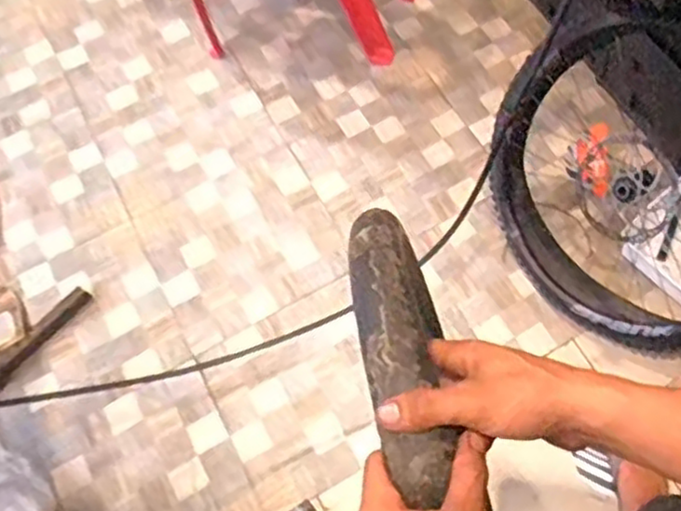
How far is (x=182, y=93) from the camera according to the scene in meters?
1.99

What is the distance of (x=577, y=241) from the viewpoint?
1.54 m

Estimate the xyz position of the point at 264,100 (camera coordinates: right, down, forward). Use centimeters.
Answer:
(-17.4, -39.3, 193.4)

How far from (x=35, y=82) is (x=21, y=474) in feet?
3.40

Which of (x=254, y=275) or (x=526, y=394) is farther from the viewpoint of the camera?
(x=254, y=275)

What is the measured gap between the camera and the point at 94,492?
1550 millimetres

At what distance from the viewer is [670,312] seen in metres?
1.37

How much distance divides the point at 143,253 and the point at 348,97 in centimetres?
60.7

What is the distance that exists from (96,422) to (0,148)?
789 millimetres

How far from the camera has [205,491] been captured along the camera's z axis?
4.975ft

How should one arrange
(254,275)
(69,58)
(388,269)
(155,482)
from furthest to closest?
(69,58) > (254,275) > (155,482) > (388,269)

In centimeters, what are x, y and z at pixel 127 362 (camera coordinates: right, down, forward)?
(-41.9, 22.1, 164.6)

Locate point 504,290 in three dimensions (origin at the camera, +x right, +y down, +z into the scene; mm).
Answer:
(364, 77, 1560)

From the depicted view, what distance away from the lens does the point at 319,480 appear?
1.46m

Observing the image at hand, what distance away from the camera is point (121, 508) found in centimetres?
153.1

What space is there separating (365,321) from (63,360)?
1.32 m

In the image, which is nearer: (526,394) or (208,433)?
(526,394)

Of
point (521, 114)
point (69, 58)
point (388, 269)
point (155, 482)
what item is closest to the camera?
point (388, 269)

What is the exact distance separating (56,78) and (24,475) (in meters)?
1.03

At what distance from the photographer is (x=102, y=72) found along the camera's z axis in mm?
2074

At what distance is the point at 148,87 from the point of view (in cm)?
202.0

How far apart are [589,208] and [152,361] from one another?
95.5 cm

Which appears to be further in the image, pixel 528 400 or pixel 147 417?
pixel 147 417
